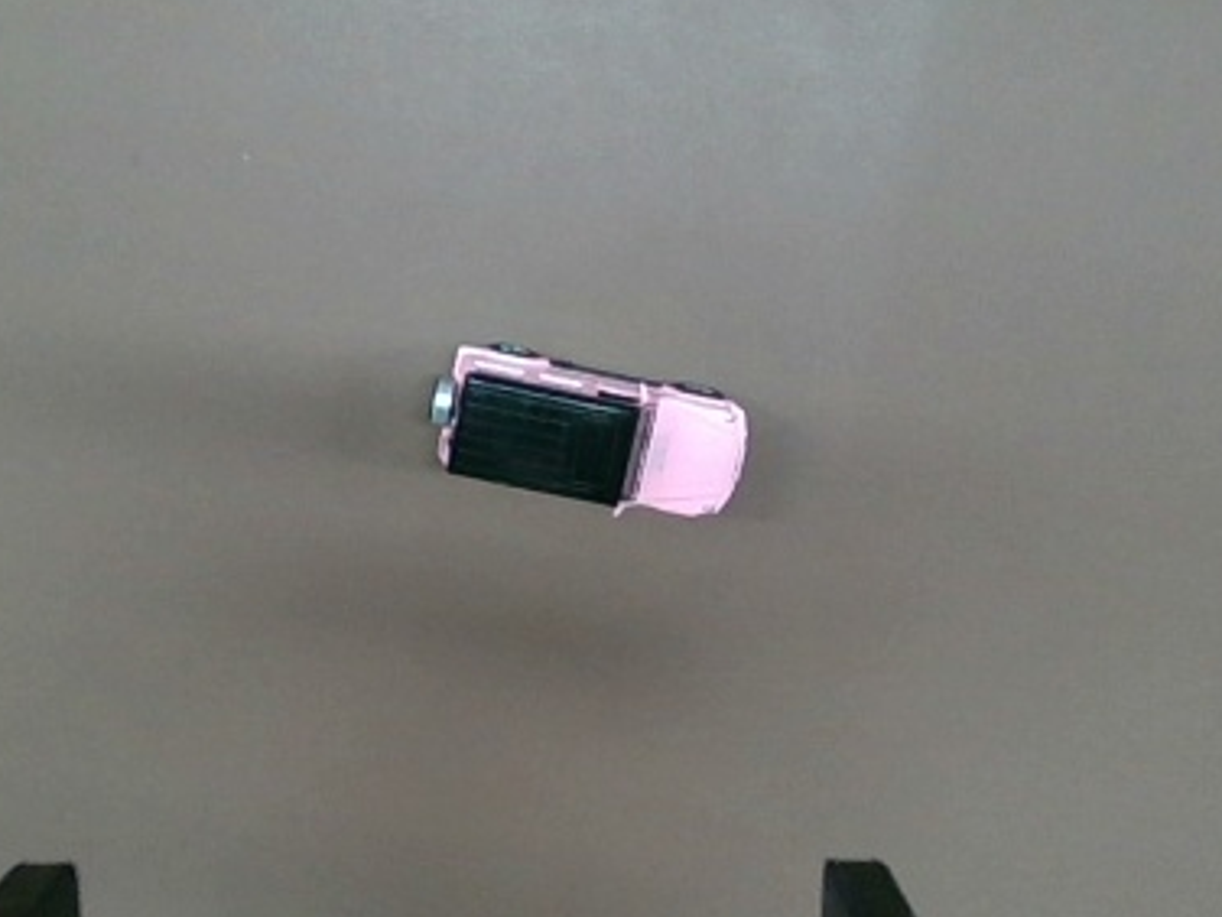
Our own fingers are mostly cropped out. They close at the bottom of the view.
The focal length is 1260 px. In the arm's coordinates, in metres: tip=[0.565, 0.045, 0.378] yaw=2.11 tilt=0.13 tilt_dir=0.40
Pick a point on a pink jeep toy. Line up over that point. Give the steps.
Pink jeep toy: at (528, 421)
Where the gripper would land: (522, 382)
Offset right in the image ~ 0.002 m
Offset up in the image ~ -0.015 m
Image right, in the arm's axes = (cos(yaw), sin(yaw)) = (cos(2.11), sin(2.11)) = (-0.513, 0.858)
Image up, in the arm's axes = (-sin(yaw), cos(yaw)) = (-0.858, -0.513)
Move = offset right * image right + offset up * image up = 0.002 * (-0.513, 0.858) + (-0.015) * (-0.858, -0.513) = (0.012, 0.009) m
Goal = tip + move = (0.565, 0.045) + (0.012, 0.009) = (0.577, 0.054) m
Distance to move = sqrt(0.012**2 + 0.009**2) = 0.015 m
Lined up before moving (within 0.02 m)? 0.015 < 0.02, so yes
